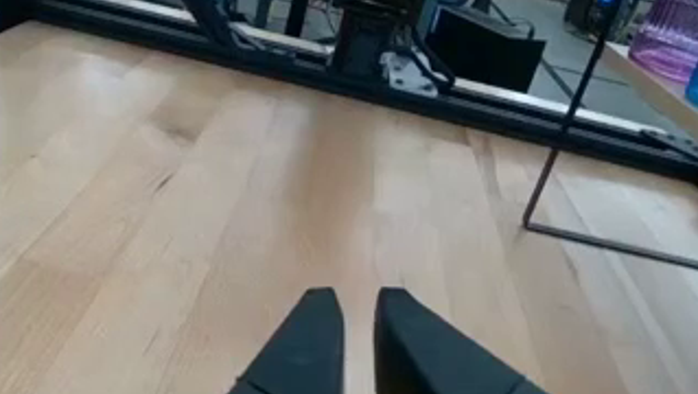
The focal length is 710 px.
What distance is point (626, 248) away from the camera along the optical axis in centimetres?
56.5

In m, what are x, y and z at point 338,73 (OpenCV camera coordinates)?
(-0.014, -0.128, 0.739)

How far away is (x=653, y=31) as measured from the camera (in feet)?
1.465

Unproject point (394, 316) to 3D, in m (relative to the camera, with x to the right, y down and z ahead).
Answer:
(0.006, 0.016, 0.094)

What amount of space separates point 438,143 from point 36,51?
385mm

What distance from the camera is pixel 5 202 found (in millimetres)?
396

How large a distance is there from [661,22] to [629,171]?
0.321 meters

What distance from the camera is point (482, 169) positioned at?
642mm

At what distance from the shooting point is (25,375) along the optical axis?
0.927 ft

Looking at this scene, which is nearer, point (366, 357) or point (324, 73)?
point (366, 357)

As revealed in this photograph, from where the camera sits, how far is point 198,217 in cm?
43.8

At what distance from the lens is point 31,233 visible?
1.234 ft

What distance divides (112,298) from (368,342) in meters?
0.133

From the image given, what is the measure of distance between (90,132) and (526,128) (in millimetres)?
438

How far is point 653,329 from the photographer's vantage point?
46.2 cm

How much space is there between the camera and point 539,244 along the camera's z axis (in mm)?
532

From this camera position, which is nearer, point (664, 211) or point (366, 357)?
point (366, 357)

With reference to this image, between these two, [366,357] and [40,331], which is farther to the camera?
[366,357]

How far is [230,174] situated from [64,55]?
0.831 feet

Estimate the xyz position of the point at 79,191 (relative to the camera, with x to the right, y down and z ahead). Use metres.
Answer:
(-0.169, -0.003, 0.429)

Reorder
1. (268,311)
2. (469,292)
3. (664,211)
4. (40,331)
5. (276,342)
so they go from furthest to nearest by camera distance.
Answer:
(664,211)
(469,292)
(268,311)
(40,331)
(276,342)

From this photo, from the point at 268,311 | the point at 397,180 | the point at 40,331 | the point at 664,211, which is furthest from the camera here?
the point at 664,211

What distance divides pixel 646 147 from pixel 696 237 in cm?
16.6
